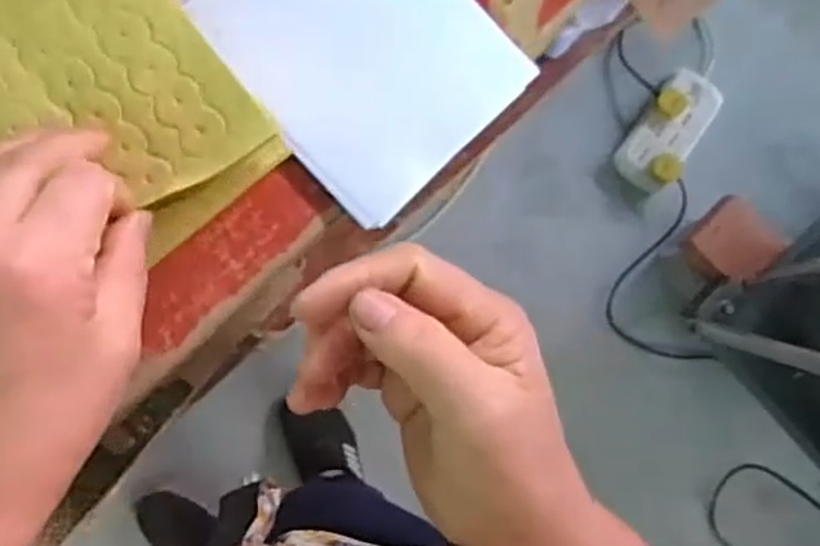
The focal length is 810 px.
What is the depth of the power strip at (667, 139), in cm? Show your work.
Opposite edges: (706, 77), (632, 186)
Physical size ≈ 22.0 cm
Size in pixels = √((706 - 632)² + (186 - 77)²) = 132 px
Depth = focal length × physical size / size in pixels = 810 × 22.0 / 132 = 135.0 cm
